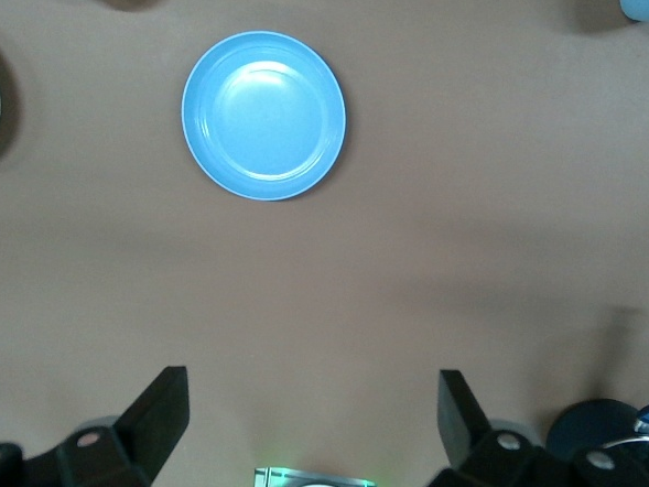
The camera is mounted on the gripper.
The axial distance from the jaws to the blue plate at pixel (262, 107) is 38.1 cm.
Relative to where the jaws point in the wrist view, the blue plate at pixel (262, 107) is 16.0 cm up.
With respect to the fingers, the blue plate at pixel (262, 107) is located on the left.
